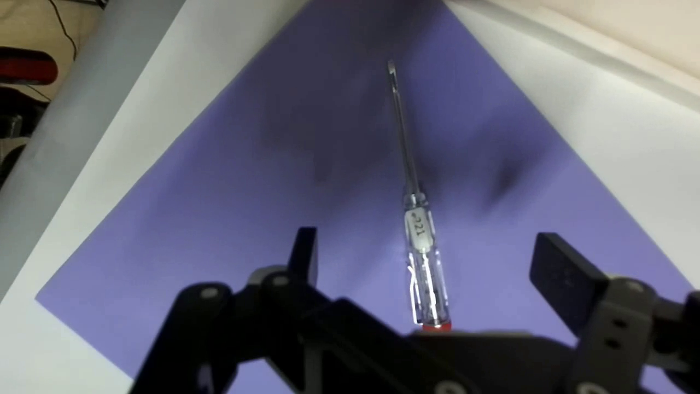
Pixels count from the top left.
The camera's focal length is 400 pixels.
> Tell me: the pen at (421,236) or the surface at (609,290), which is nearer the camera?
The surface at (609,290)
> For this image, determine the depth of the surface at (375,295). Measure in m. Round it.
0.22 m
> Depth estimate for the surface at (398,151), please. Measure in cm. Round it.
20 cm
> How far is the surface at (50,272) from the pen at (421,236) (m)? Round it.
0.20 m
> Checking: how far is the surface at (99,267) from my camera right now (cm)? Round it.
22 cm
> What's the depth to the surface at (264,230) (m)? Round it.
0.21 m
